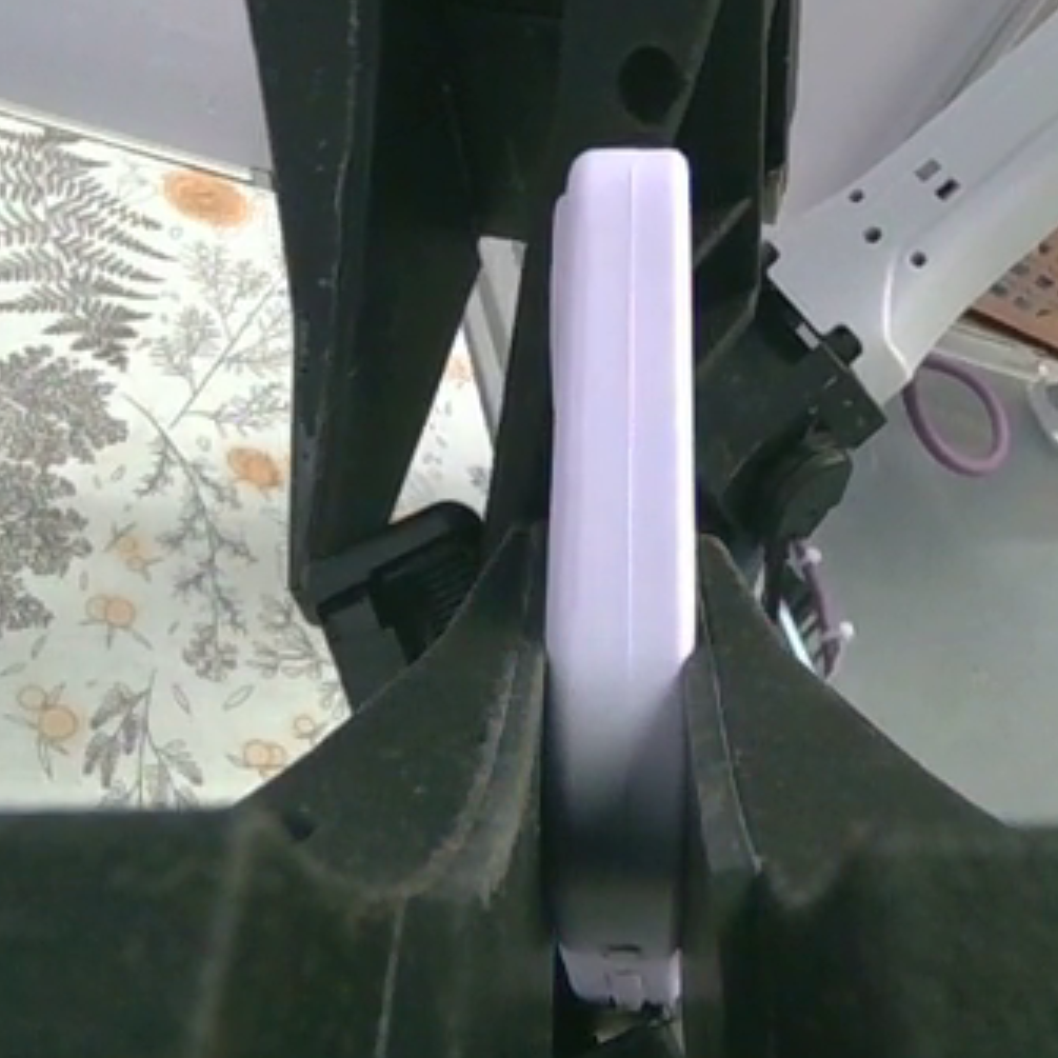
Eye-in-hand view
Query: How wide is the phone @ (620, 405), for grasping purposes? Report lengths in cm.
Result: 1.2 centimetres or so.
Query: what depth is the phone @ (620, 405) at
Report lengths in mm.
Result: Its depth is about 113 millimetres.
